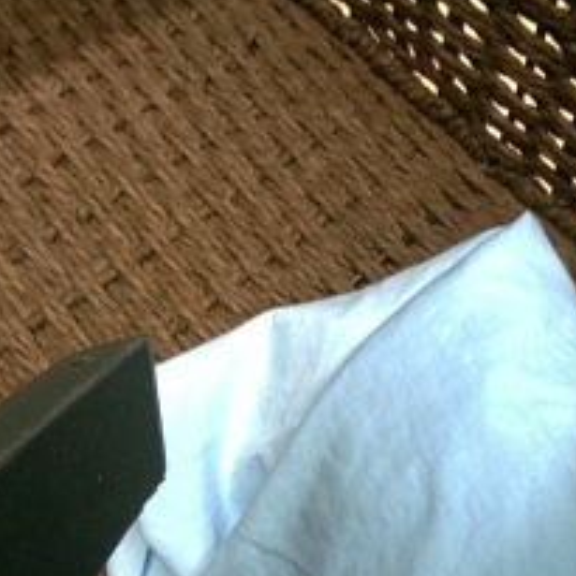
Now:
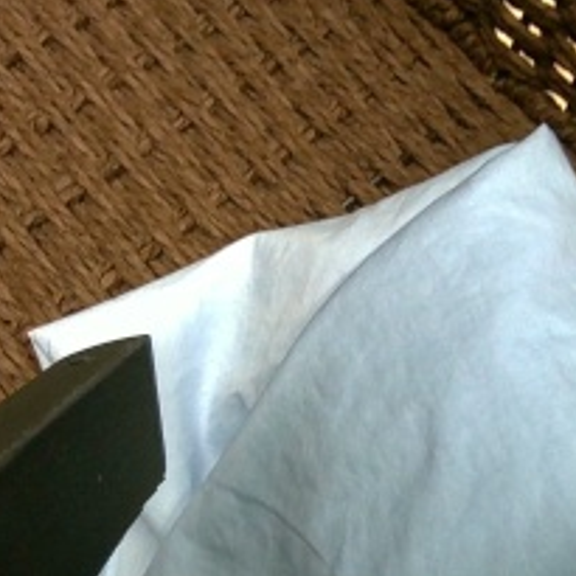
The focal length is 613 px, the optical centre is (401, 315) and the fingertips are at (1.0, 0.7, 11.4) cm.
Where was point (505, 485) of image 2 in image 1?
[497, 530]
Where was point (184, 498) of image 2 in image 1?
[209, 552]
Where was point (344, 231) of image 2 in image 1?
[353, 307]
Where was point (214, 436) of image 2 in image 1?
[237, 495]
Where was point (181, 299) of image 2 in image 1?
[205, 369]
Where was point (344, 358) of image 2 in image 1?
[354, 421]
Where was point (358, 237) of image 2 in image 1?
[365, 313]
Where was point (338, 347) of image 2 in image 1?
[349, 411]
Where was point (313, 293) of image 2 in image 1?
[325, 364]
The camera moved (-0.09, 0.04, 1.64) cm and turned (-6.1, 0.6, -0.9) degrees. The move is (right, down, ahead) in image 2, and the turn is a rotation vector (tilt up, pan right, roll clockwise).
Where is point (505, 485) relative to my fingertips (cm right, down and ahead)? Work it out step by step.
Match in image 1: (497, 530)
Lens distortion: small, but the shift is too small to rely on once the turn is undone
Estimated depth: about 9.8 cm
Right of the camera = (x - centre x) * depth / focal length = (505 - 401) * 9.8 / 613 = 1.7 cm
Down from the camera = (y - centre y) * depth / focal length = (485 - 315) * 9.8 / 613 = 2.7 cm
Offset = (right, down, depth) - fingertips = (1.7, 2.7, 9.8) - (1.0, 0.7, 11.4) = (0.7, 2.0, -1.6) cm
If I closed now, would that point be between the fingertips? maybe
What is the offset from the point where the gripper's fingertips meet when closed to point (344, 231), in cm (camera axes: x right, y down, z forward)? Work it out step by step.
Match in image 1: (353, 307)
Lens distortion: small
Without the rotation = (353, 307) rotated by (6.1, -0.6, 0.9) degrees = (347, 241)
Parallax in y = 241 - 231 = 10 px
Pixels from centre = 241 - 315 = -74 px
Depth = (focal length * move down - pixels from centre * move ahead) / parallax = (613 * 0.04 - (-74) * 1.64) / 10 = (24.52 - (-121.36)) / 10 = 145.88 / 10 = 14.6 cm
Right of the camera = (x - centre x) * depth / focal length = (344 - 401) * 14.6 / 613 = -1.4 cm
Down from the camera = (y - centre y) * depth / focal length = (231 - 315) * 14.6 / 613 = -2.0 cm
Offset = (right, down, depth) - fingertips = (-1.4, -2.0, 14.6) - (1.0, 0.7, 11.4) = (-2.4, -2.7, 3.2) cm
If I closed now, would that point be between the fingertips? no
